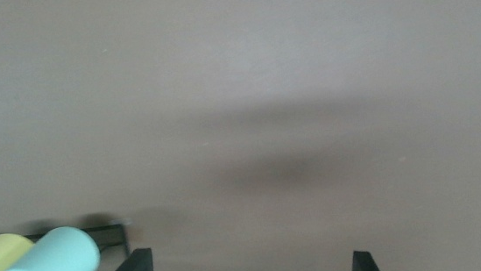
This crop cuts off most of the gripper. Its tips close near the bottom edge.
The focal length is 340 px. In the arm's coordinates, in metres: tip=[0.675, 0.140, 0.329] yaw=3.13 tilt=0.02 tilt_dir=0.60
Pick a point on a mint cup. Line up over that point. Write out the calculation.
Mint cup: at (47, 270)
Spot straight below the gripper: (272, 146)
Offset right in the image ≈ -0.250 m
Offset up in the image ≈ -0.114 m
Image right, in the arm's axes = (cos(yaw), sin(yaw)) = (cos(3.13), sin(3.13)) = (-1.000, 0.012)
Image up, in the arm's axes = (-sin(yaw), cos(yaw)) = (-0.012, -1.000)
Move = offset right × image right + offset up × image up = -0.250 × (-1.000, 0.012) + (-0.114) × (-0.012, -1.000) = (0.251, 0.111) m
Target = tip + move = (0.675, 0.140) + (0.251, 0.111) = (0.926, 0.251) m
Length of the move = √(0.251² + 0.111²) = 0.274 m
Lined up before the move (within 0.02 m)? 0.274 ≥ 0.02, so no
